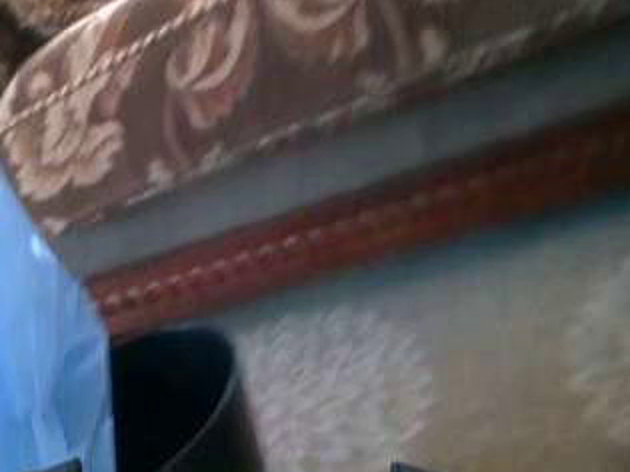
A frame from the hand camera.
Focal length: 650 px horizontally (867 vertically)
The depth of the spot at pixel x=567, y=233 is 109 cm.
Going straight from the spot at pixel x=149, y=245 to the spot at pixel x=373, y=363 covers 39 cm.
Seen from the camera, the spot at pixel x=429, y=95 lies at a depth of 98 cm.
